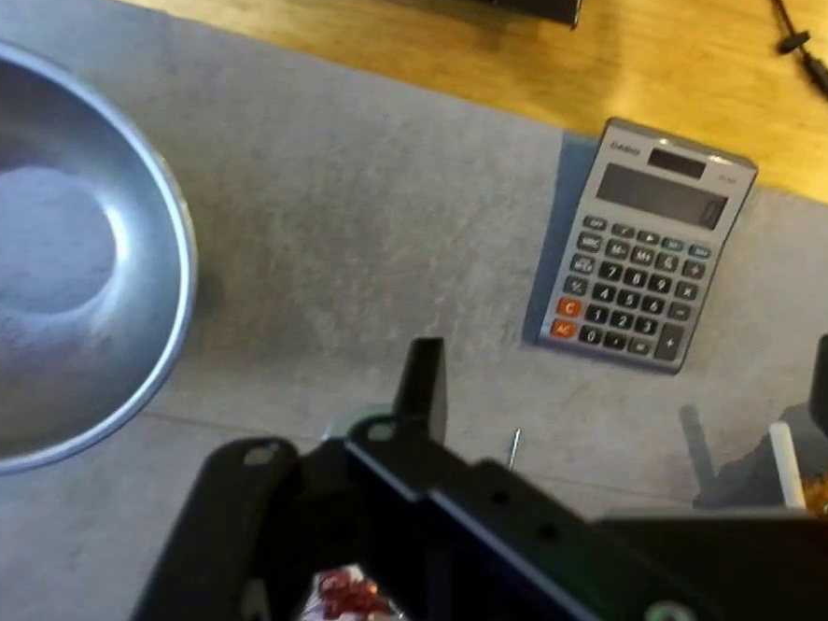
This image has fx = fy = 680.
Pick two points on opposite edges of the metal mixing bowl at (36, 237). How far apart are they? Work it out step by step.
Physical size ≈ 18.1 cm
Edges: (46, 62), (46, 462)
Size in the image = 462 - 62 = 400 px
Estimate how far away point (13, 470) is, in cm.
31.9
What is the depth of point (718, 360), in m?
0.47
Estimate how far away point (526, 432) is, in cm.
45.2
